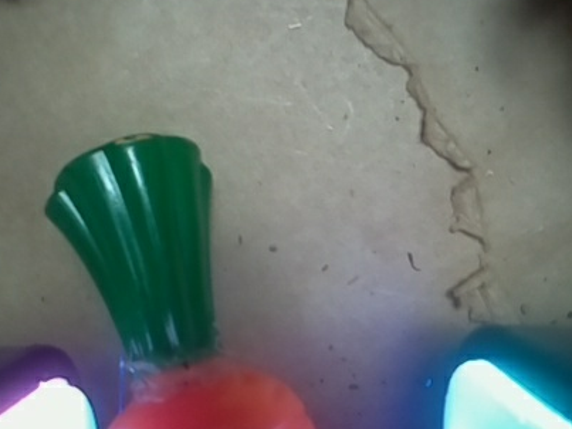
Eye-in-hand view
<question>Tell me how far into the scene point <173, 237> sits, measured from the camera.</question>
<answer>2.5 inches</answer>
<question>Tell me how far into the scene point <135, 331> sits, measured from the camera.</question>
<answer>2.4 inches</answer>
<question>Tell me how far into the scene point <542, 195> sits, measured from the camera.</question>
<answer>2.8 inches</answer>
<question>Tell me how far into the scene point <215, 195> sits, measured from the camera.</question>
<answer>2.8 inches</answer>
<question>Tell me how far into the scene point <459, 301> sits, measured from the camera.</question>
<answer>2.8 inches</answer>
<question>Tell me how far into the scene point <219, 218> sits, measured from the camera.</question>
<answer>2.8 inches</answer>
